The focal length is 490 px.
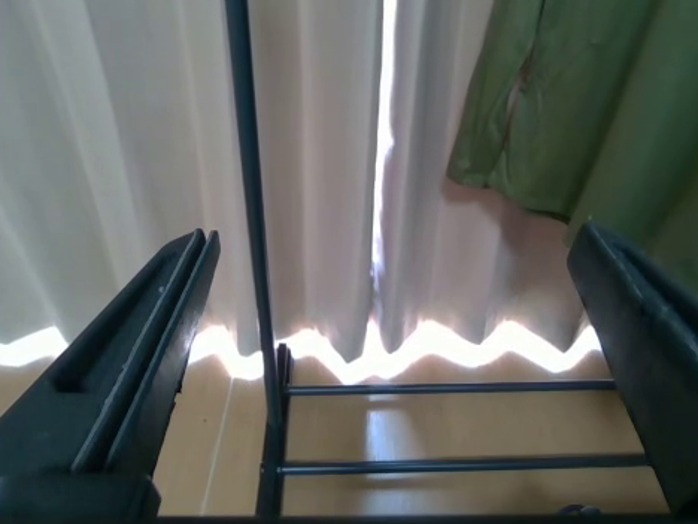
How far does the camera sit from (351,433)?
885 mm

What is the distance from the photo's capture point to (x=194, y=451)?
0.86 metres

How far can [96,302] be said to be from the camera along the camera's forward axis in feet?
3.25

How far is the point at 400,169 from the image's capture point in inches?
30.46

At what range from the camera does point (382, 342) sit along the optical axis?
1002 millimetres

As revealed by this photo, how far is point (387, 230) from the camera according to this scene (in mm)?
843

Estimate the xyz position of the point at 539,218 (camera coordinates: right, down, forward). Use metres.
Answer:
(0.323, -0.075, 0.830)

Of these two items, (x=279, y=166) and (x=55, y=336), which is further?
(x=55, y=336)

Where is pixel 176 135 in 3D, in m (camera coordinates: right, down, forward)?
(-0.271, -0.200, 0.771)

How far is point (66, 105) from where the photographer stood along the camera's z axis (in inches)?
29.90

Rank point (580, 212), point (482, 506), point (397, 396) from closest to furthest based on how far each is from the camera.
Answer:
point (580, 212) → point (482, 506) → point (397, 396)

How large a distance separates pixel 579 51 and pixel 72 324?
1007 mm

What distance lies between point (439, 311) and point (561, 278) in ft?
0.80

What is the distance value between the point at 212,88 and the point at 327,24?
189mm

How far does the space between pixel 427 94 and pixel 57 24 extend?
516 mm

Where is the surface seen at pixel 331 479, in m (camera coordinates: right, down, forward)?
(-0.029, 0.361, 0.810)

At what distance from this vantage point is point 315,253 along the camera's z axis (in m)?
0.92

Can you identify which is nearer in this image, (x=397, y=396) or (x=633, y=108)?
(x=633, y=108)

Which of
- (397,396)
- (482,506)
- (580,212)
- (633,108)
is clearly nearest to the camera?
(633,108)

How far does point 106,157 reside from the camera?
769 mm

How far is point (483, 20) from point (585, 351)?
2.257ft

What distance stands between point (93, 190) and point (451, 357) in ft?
2.45

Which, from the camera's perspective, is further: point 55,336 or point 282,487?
point 55,336
